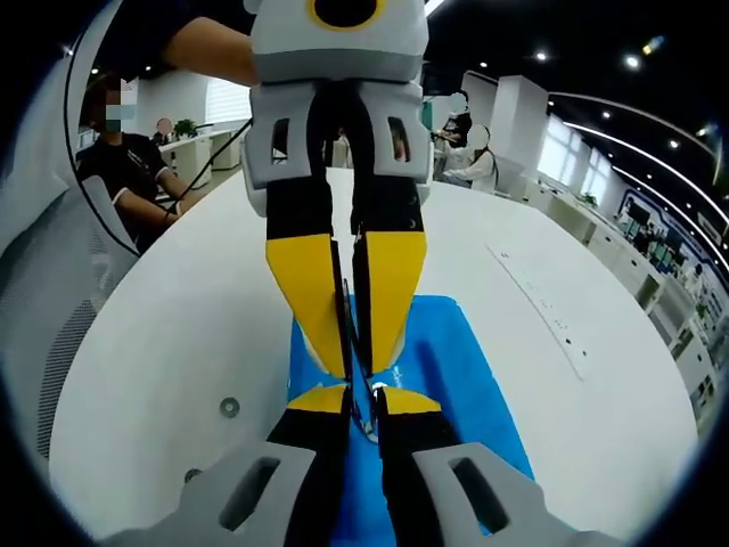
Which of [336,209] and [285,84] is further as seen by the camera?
[336,209]

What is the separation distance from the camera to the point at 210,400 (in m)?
0.132

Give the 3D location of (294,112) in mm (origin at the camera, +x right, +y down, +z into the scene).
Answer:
(-30, -69, 80)

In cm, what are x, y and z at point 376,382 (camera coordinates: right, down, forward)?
(0.7, 7.8, 17.0)

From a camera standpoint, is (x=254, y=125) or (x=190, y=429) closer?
(x=254, y=125)

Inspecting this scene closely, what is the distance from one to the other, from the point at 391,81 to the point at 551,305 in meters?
0.359

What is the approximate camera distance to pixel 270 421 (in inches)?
5.29

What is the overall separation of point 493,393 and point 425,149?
0.450ft

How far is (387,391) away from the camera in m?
0.098

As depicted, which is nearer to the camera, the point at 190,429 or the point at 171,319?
the point at 190,429

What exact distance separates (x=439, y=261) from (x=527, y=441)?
0.257 metres

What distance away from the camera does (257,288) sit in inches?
9.24

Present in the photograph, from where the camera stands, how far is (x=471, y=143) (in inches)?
71.54

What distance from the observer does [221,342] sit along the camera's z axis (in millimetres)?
175

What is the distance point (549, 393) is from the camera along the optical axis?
0.553 feet

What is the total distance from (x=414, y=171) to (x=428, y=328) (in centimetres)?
14.1

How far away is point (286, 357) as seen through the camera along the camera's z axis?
17.9 cm
